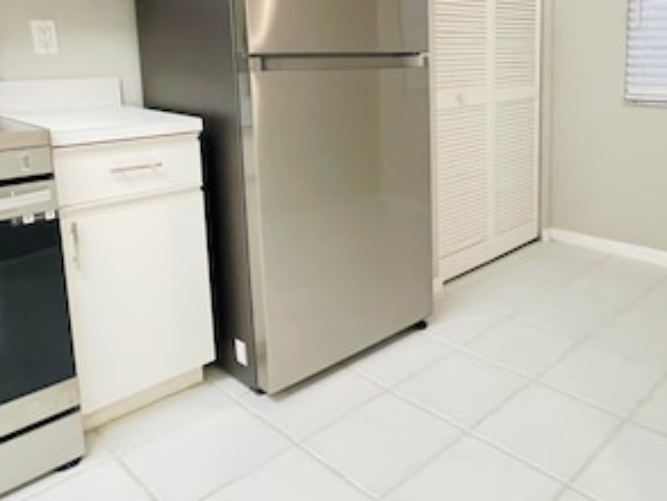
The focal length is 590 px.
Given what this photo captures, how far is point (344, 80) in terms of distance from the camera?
1.97m

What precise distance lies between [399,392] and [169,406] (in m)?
0.74

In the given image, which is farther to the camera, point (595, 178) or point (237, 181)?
point (595, 178)

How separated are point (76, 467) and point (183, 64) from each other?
1.21 m

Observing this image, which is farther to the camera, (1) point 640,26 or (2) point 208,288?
(1) point 640,26

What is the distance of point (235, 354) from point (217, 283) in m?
0.25

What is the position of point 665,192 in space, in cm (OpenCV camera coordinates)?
(169, -27, 271)

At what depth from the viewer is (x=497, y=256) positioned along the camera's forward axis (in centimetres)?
317

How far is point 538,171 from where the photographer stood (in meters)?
3.23

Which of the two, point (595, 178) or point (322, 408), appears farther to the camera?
point (595, 178)

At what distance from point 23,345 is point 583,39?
2.68m

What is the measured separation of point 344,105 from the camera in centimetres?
200

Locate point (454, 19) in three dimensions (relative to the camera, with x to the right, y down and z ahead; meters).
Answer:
(0.55, -1.07, 2.56)

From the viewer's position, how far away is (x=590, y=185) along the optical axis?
3.07 metres

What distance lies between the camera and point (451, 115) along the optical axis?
2702 mm

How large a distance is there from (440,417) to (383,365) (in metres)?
0.39

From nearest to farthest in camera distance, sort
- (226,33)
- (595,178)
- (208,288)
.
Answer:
(226,33), (208,288), (595,178)

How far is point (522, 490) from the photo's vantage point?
5.30 ft

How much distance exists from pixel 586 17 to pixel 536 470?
7.52 feet

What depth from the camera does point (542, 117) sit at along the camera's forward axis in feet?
10.3

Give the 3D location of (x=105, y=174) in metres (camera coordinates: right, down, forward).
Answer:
(-0.61, -0.24, 1.90)

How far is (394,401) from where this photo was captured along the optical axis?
81.6 inches

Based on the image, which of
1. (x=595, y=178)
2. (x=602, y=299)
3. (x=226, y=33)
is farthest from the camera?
(x=595, y=178)
